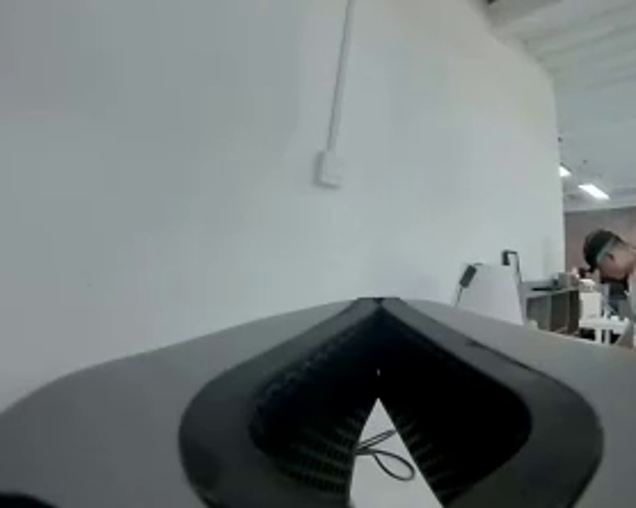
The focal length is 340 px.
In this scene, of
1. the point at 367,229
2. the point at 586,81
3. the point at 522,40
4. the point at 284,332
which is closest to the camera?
the point at 284,332

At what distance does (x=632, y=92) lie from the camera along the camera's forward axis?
6.172ft

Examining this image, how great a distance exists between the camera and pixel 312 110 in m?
0.91

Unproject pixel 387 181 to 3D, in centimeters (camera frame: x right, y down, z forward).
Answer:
(22.2, -22.4, 108.0)

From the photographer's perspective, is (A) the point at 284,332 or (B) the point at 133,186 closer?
(A) the point at 284,332

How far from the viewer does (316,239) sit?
95.9 centimetres

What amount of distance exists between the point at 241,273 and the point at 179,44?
0.56m

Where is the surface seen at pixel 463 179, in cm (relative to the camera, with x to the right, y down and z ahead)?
(59.0, -27.9, 131.1)

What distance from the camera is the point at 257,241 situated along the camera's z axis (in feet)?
2.85

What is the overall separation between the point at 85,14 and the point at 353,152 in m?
0.78

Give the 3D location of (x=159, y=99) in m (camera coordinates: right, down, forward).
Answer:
(-0.365, -0.316, 0.694)

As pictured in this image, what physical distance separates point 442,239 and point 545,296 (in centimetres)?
77.8

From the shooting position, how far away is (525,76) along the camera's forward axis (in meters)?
1.66

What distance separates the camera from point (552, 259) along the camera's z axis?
1.89 m

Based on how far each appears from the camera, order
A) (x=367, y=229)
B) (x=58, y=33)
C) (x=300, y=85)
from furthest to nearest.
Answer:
(x=367, y=229), (x=300, y=85), (x=58, y=33)

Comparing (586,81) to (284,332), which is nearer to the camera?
(284,332)

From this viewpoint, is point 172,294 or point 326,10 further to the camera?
point 326,10

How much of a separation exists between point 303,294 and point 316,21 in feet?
2.59

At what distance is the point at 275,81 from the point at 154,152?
1.185 feet

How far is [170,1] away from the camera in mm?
656

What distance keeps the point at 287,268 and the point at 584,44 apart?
2288 mm

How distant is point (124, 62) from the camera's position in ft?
2.10

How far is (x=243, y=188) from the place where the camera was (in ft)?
2.73
